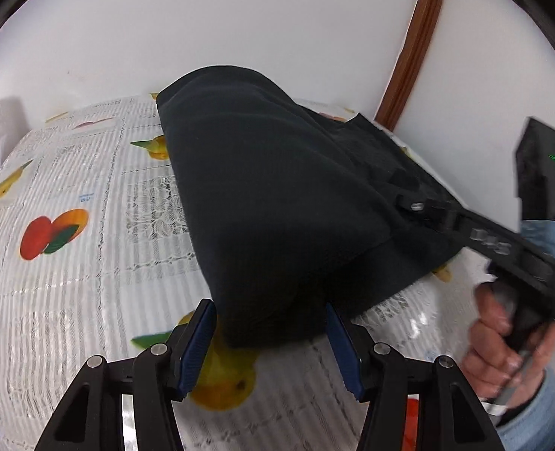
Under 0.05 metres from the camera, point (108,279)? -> no
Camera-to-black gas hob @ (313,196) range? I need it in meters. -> not in this picture
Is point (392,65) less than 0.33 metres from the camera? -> no
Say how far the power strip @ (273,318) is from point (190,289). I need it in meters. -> can't see any power strip
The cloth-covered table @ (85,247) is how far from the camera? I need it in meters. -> 0.13
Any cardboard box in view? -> no
